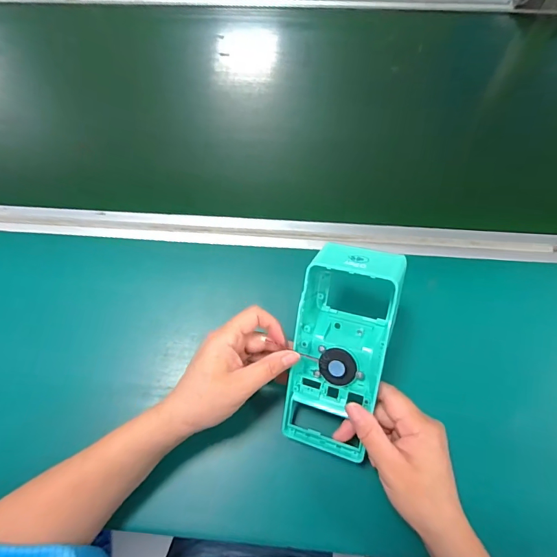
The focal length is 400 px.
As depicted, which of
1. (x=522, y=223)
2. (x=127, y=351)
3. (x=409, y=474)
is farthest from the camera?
(x=522, y=223)

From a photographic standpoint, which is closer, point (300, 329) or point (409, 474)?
point (409, 474)

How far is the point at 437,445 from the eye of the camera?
317 mm

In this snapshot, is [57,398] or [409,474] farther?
[57,398]

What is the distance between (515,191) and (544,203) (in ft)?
0.264

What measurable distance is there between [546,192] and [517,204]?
7.5 cm

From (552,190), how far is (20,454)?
4.359 ft

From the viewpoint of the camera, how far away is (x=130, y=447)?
33.2 centimetres

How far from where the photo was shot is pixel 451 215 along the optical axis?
4.100 feet

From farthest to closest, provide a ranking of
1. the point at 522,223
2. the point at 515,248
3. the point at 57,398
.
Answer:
1. the point at 522,223
2. the point at 57,398
3. the point at 515,248

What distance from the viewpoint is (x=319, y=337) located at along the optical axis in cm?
37.4

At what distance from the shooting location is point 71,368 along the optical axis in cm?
74.2

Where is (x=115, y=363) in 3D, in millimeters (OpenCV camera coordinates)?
(-323, 168, 792)

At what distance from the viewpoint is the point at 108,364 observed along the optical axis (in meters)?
0.788

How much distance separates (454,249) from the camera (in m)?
0.478

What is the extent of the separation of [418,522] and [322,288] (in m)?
0.211

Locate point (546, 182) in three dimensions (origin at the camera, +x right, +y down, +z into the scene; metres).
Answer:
(0.708, -0.254, 1.057)

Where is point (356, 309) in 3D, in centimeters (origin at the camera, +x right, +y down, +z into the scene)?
(9.0, 3.6, 46.3)

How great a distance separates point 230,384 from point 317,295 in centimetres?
11.8

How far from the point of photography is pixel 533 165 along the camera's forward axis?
3.522 ft

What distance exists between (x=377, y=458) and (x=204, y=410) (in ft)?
0.486

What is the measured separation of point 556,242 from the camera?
1.558 ft

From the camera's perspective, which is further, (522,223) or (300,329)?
(522,223)
